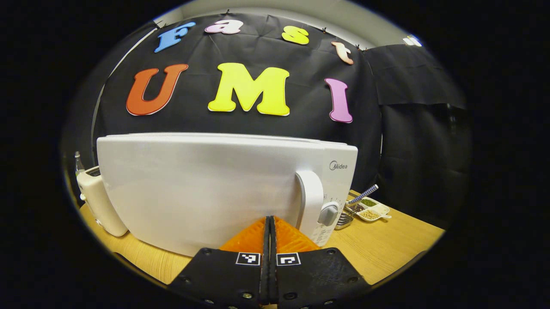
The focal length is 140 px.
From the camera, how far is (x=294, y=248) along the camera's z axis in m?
0.079

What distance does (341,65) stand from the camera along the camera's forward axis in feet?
1.913

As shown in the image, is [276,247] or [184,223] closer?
[276,247]

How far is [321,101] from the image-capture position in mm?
564

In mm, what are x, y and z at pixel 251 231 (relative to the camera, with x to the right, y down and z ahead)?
(-20, 77, 107)

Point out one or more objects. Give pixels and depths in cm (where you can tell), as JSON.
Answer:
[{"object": "wooden table", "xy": [386, 240]}, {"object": "white handle", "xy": [310, 201], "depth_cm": 11.6}, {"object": "dial", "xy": [328, 213], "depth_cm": 16.1}]

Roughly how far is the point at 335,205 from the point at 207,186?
0.163m

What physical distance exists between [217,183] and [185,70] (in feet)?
1.986

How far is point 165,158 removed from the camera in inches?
3.99

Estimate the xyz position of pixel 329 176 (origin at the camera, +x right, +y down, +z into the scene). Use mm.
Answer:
(67, 26, 154)

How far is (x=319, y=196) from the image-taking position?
120 millimetres

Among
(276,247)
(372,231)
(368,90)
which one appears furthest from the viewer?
(368,90)

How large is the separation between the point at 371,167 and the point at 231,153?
33.86 inches

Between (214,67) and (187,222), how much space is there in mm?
618

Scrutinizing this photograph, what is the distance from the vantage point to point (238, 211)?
0.429 feet

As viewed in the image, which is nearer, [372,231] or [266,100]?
[372,231]

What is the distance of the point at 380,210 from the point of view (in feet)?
1.062

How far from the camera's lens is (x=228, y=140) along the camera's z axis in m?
0.116
